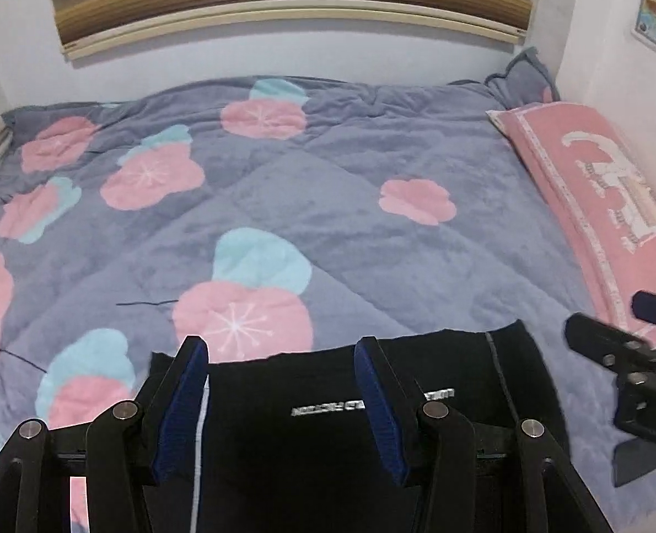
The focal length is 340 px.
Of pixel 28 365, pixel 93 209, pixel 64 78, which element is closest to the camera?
pixel 28 365

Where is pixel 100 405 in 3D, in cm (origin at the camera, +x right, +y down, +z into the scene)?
(-30.8, 20.1, 36.5)

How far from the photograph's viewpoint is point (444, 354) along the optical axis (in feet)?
1.41

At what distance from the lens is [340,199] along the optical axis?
64.2 centimetres

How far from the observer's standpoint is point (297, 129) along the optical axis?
2.542 ft

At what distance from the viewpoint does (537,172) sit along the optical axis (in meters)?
0.69

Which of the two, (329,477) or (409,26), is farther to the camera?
(409,26)

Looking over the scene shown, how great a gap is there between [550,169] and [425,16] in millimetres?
517

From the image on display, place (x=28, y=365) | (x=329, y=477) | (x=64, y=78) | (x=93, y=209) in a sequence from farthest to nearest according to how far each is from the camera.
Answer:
(x=64, y=78) → (x=93, y=209) → (x=28, y=365) → (x=329, y=477)

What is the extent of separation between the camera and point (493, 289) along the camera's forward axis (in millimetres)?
533

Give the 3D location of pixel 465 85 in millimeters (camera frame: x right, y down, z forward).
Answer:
(445, -546, 884)

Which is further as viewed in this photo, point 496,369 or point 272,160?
point 272,160

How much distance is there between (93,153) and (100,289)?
470mm

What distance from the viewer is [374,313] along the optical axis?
0.50m

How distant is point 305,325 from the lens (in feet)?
1.58

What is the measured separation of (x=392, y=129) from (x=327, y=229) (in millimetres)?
371

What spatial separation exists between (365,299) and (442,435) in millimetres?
449

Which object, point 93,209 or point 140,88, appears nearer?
point 93,209

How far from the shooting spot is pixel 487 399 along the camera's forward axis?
38.4cm

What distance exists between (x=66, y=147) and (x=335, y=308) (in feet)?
2.88

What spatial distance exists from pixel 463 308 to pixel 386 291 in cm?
13.0

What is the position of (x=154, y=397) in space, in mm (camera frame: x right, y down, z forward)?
(-45, 36, 77)

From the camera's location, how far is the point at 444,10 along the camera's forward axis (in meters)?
0.70
